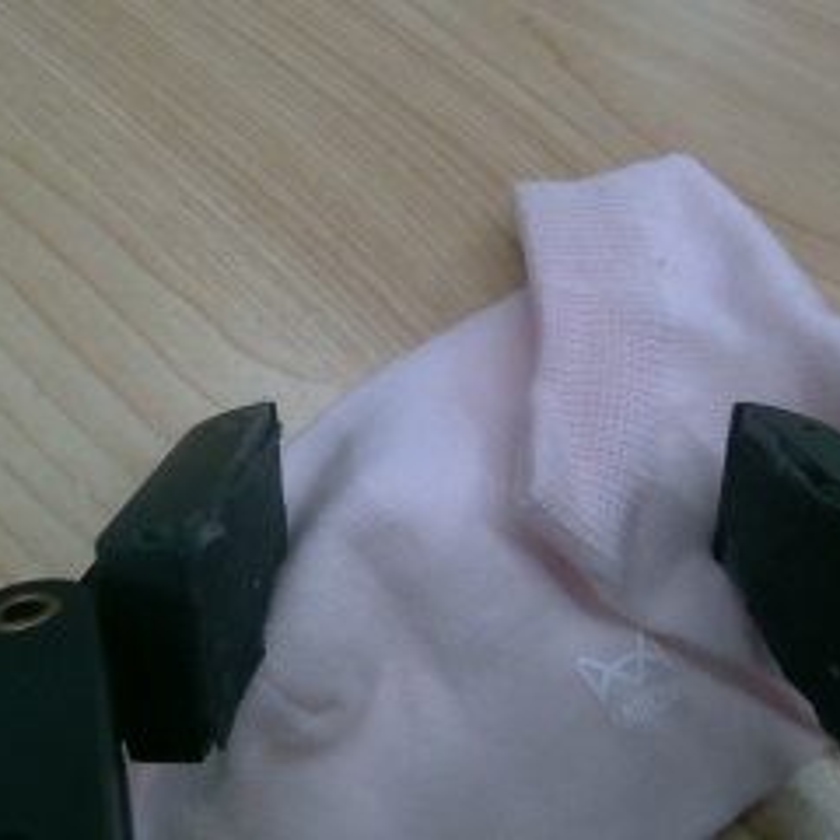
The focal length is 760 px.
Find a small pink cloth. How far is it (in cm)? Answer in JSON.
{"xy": [519, 687], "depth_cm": 8.4}
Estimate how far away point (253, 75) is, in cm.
15.6
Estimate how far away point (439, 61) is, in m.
0.16
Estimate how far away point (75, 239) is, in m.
0.14
